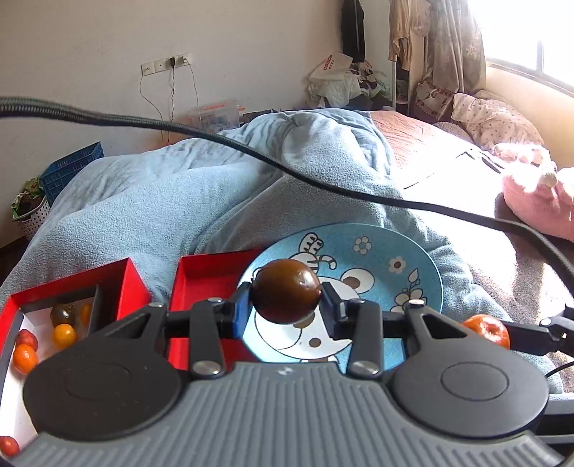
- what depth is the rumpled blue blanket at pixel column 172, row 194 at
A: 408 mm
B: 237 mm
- A: 408 mm
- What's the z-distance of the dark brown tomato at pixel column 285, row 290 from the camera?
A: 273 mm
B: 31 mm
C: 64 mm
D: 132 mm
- D: 132 mm
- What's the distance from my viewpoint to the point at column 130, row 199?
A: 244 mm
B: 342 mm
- B: 342 mm
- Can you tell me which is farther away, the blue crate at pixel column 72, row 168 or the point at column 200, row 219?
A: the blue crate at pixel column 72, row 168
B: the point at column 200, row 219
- A: the blue crate at pixel column 72, row 168
